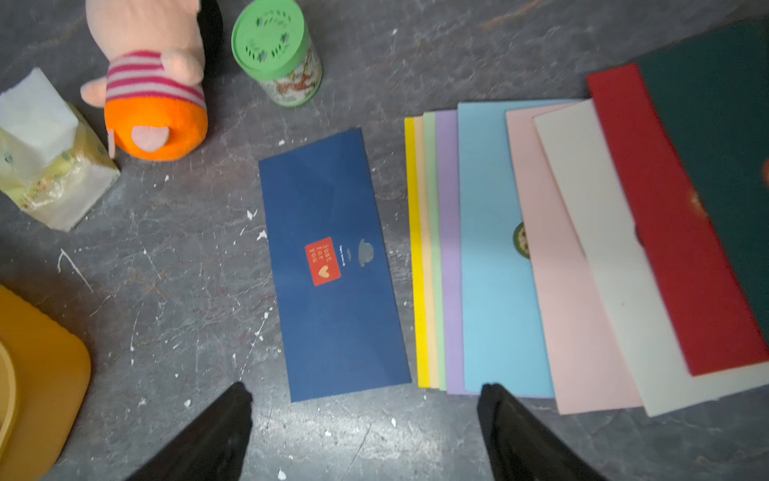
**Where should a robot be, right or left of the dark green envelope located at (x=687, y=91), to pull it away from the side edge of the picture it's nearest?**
left

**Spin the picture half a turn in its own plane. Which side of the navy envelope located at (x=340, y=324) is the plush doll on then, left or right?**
right

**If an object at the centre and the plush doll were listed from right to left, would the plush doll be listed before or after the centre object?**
after

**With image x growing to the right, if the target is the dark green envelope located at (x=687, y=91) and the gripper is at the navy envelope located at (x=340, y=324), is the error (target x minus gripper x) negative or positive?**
positive

